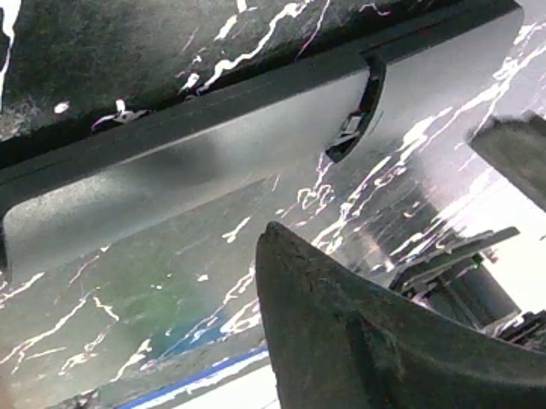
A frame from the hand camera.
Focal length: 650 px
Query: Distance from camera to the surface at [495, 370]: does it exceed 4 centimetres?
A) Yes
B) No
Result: A
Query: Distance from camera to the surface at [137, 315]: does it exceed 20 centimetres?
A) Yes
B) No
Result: A
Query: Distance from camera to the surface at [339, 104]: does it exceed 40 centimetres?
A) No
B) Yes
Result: A
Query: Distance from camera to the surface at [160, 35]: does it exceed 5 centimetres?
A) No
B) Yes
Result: B
